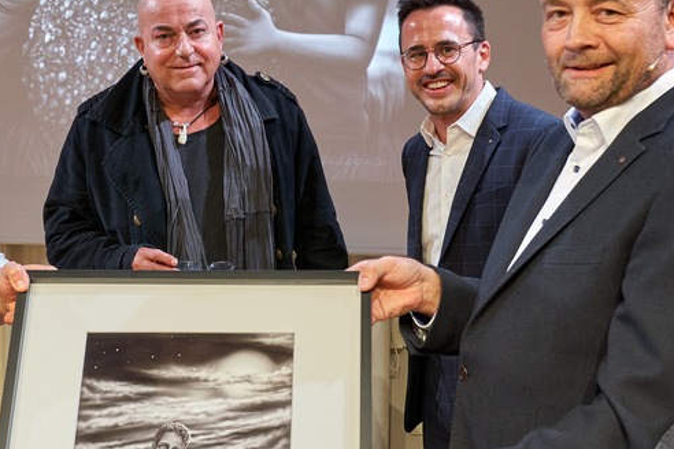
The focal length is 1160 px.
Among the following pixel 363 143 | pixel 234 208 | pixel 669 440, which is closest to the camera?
pixel 669 440

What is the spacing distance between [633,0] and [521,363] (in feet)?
1.65

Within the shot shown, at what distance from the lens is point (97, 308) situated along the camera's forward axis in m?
1.74

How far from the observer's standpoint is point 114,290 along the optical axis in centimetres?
176

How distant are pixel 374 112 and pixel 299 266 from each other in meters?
2.03

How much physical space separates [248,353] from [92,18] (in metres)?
3.57

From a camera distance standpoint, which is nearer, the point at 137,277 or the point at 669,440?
the point at 669,440

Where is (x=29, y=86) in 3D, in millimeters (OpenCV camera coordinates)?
(-1360, -608, 5047)

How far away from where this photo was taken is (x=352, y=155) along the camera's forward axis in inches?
193

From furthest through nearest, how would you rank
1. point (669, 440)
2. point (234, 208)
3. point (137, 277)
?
point (234, 208) → point (137, 277) → point (669, 440)

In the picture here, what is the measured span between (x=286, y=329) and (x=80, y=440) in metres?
0.34

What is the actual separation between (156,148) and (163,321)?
118 cm

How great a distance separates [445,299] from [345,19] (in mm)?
3150

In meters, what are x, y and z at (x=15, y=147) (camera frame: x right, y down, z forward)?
(-1.43, -0.34, 5.07)

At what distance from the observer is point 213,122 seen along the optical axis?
287 cm

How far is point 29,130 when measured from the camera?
16.6 ft

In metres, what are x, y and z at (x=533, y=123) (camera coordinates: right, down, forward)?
(0.49, -0.25, 2.96)

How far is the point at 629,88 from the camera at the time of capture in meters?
1.61

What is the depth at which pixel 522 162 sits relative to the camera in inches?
114

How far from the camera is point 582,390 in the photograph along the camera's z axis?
5.13 feet

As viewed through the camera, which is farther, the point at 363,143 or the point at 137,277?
the point at 363,143

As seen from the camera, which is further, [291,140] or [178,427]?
[291,140]

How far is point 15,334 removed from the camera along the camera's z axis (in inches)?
67.7
